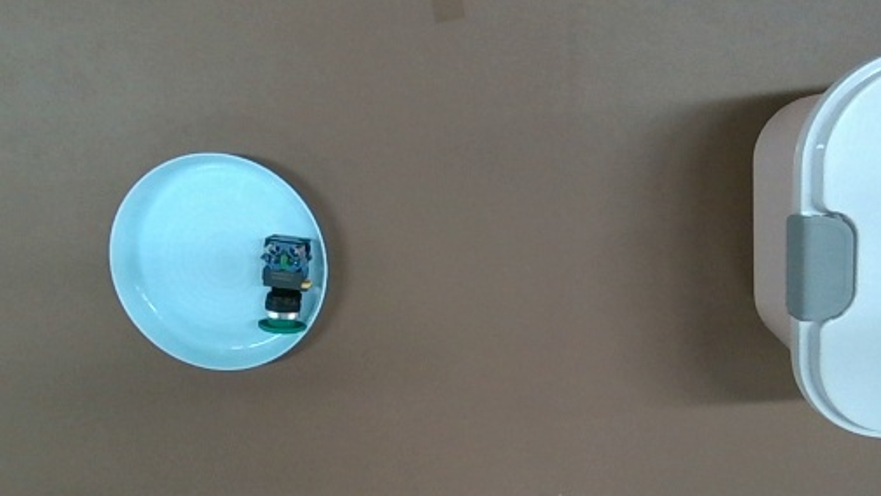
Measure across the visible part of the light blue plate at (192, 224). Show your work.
Actual span ≈ 18.4 cm
Opposite edges: (218, 154), (218, 369)
Apparent span = 369 - 154 = 215 px
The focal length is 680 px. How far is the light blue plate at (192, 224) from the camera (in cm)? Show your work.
Depth = focal length * actual span / apparent span = 680 * 18.4 / 215 = 58.2 cm
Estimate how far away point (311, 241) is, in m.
0.56
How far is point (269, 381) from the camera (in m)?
0.61
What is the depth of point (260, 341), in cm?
59.1
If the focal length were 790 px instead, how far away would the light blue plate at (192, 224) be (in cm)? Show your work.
Depth = focal length * actual span / apparent span = 790 * 18.4 / 215 = 67.6 cm
